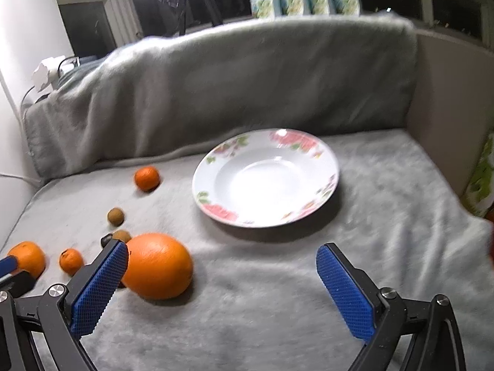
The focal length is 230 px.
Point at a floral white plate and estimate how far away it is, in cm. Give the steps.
Position in the image: (261, 179)
Edges: (192, 191), (338, 165)
Span in the image = √((338 - 192)² + (191 - 165)²) = 148 px
True span ≈ 17.6 cm
Depth = focal length × true span / span in the image = 230 × 17.6 / 148 = 27.4 cm
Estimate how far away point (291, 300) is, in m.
0.167
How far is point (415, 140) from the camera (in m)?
0.319
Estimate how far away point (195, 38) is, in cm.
28.3
